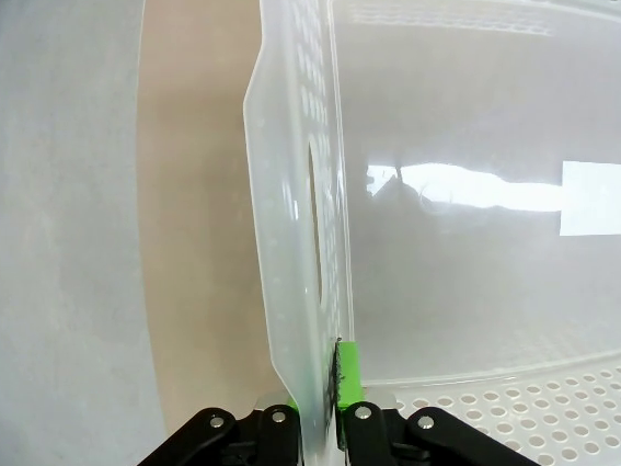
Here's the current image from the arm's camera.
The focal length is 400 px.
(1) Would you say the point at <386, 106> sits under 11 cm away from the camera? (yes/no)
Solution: no
